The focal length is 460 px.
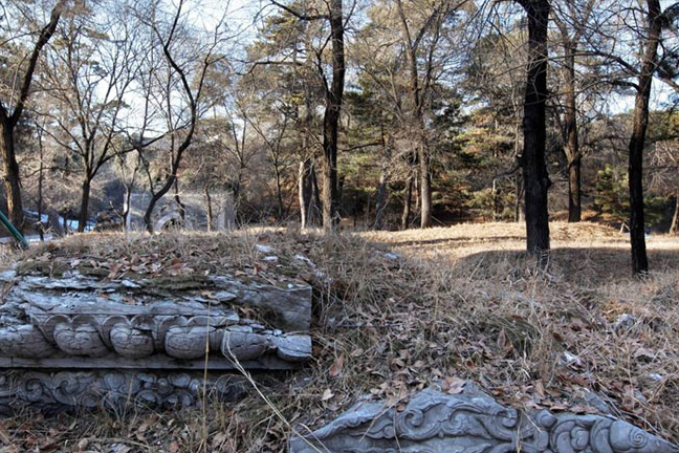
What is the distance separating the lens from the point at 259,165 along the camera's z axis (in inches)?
1043

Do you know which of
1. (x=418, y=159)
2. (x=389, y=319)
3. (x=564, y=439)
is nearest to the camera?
(x=564, y=439)

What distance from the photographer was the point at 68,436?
2.85m

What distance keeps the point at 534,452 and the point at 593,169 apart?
31.6m

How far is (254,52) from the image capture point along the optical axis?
53.9 ft

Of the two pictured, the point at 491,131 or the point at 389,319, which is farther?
the point at 491,131

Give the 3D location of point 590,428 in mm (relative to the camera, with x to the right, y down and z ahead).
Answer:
(1414, 1144, 2709)

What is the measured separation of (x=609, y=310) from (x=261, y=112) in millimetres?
20905

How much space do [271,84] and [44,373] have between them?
1667cm

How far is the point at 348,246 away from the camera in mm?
4487

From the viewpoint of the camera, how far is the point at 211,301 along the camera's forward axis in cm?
315

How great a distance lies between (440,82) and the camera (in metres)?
19.8

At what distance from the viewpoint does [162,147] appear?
21.6m

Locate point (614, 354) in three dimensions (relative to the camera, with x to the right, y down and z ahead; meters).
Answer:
(1.97, 0.92, 3.46)

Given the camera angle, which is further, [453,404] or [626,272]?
[626,272]

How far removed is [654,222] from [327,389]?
31.3 metres

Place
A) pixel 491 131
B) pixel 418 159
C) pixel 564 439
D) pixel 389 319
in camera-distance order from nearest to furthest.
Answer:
pixel 564 439, pixel 389 319, pixel 418 159, pixel 491 131

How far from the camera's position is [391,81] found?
759 inches

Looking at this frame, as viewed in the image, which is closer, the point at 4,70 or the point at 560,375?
the point at 560,375

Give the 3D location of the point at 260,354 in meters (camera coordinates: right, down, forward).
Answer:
(-0.53, 0.86, 3.04)

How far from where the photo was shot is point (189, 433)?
280cm

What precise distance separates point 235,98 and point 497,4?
15.4m

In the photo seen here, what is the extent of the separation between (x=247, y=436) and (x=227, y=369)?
474 millimetres
